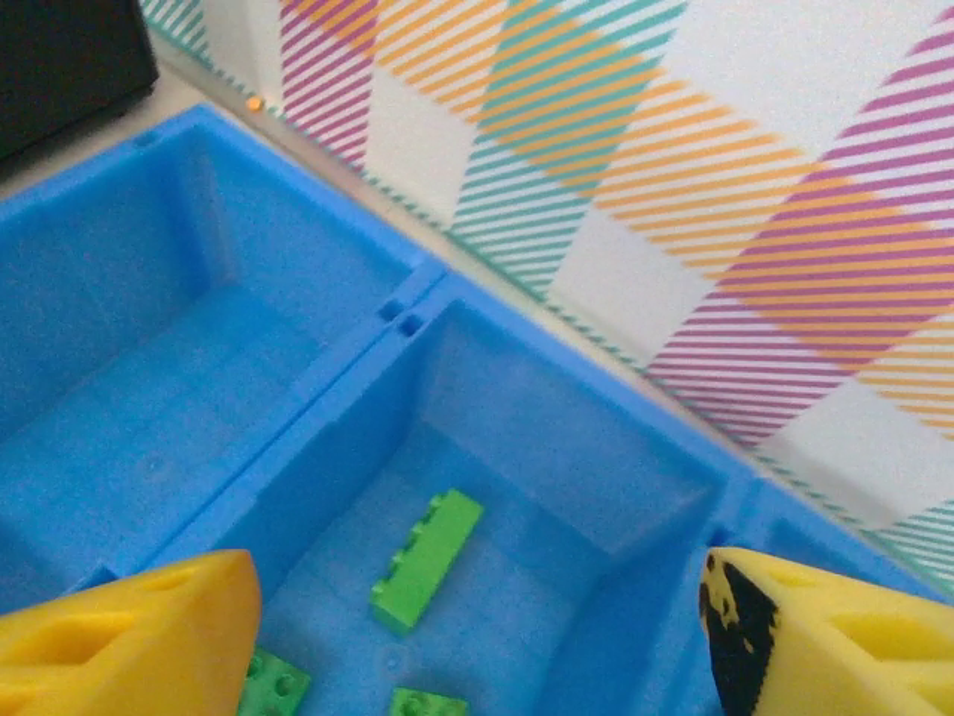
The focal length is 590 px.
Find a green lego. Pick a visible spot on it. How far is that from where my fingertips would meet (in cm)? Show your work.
Where the fingertips would meet: pixel (479, 580), depth ≈ 9.3 cm
Green lego: pixel (403, 595), depth ≈ 25.4 cm
Forward = object depth - fingertip depth = 25.4 - 9.3 = 16.1 cm
Right of the fingertips ≈ -3.1 cm
Down from the fingertips ≈ 6.8 cm
Distance = √(forward² + right² + down²) = √(16.1² + (-3.1)² + 6.8²) = 17.7 cm
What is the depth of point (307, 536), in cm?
27.0
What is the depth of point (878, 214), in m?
0.263
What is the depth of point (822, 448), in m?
0.358
